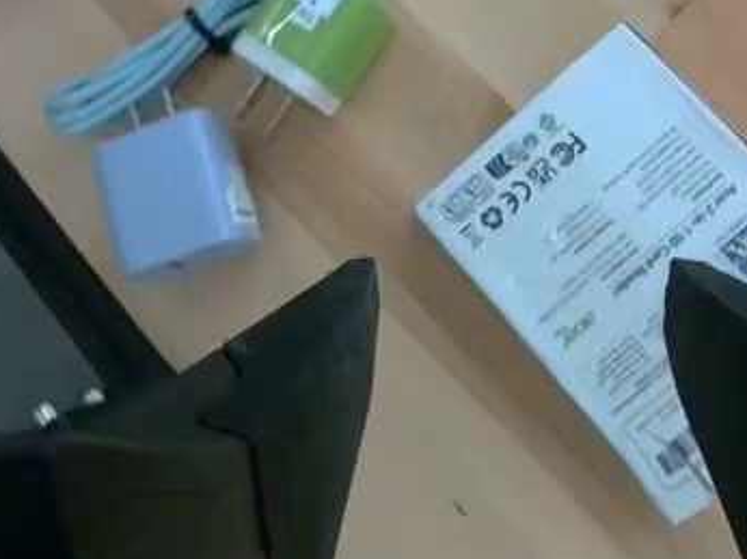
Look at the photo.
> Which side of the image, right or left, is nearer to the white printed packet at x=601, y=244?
Right.
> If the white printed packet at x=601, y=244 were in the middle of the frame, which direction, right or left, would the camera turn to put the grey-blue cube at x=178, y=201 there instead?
Left.
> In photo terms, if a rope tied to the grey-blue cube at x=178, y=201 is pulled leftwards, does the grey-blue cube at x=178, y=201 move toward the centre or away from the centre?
Away from the centre.
